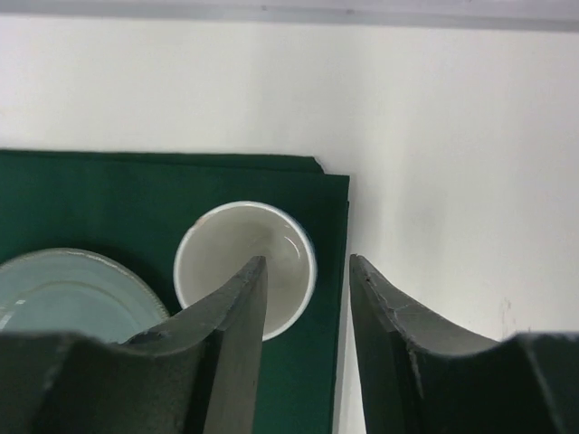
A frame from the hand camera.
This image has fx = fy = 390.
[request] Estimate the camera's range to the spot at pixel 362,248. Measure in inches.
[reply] 12.8
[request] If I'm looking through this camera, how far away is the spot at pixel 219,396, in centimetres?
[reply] 7.0
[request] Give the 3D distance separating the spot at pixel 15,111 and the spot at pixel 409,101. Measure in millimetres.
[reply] 360
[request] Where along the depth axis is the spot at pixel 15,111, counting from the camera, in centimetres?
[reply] 37.7
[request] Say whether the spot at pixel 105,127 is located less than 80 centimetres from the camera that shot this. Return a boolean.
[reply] true
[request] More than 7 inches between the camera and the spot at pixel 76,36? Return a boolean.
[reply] true
